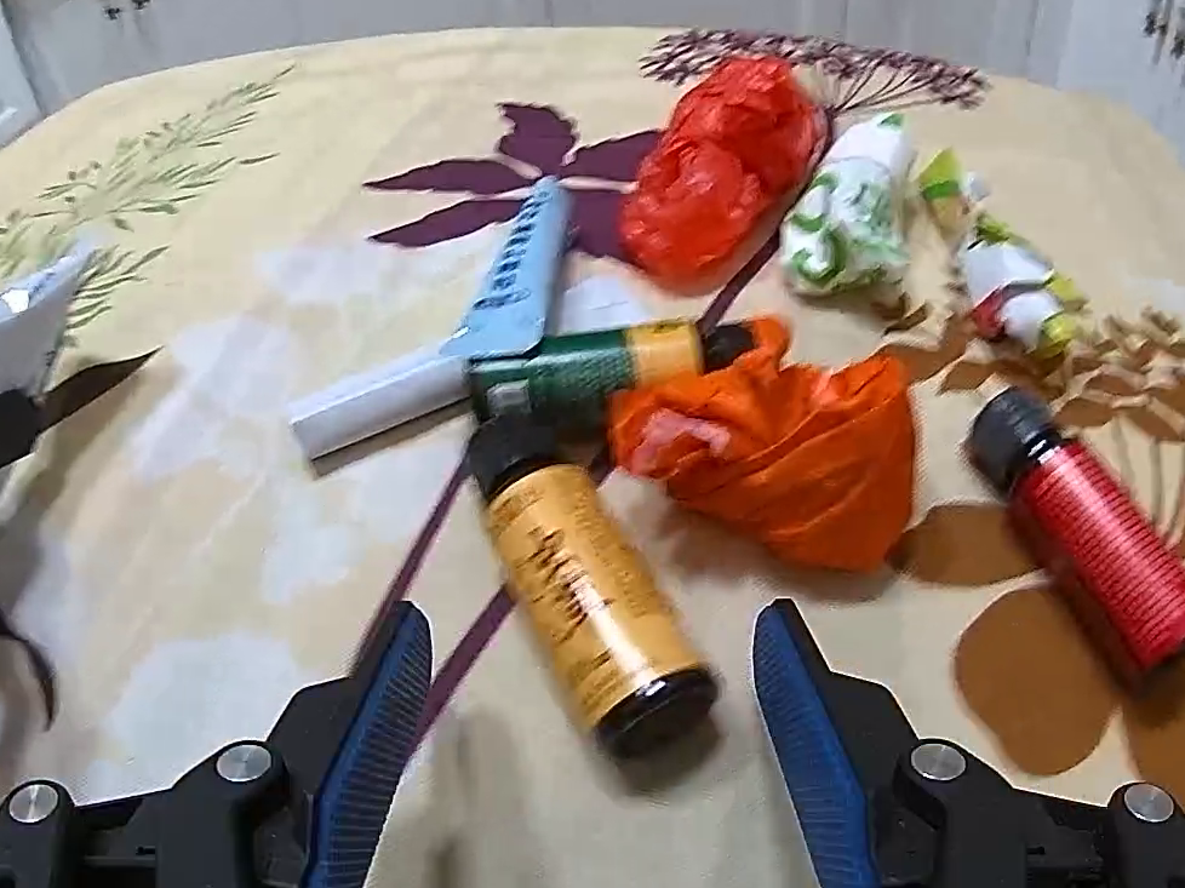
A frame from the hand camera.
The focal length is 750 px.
Give the 3D coordinates of the red bottle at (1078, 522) relative to the camera origin, in meters, with the axis convention x right, y down, z forward.
Answer: [0.096, 0.018, 0.126]
Give three numbers, x, y, z, in meters: the position of the yellow label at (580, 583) relative to the camera, with axes x right, y down, z forward.
Answer: [-0.003, 0.026, 0.125]
